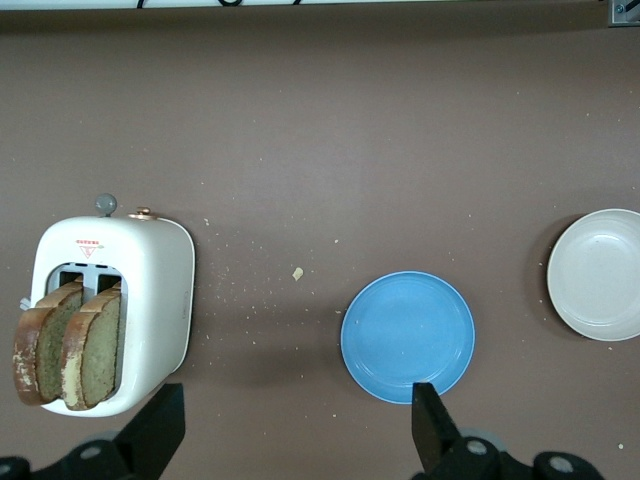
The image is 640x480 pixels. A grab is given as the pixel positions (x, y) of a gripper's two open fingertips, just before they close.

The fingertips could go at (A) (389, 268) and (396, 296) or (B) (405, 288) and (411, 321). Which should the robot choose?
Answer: A

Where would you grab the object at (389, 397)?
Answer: [[390, 259], [400, 304]]

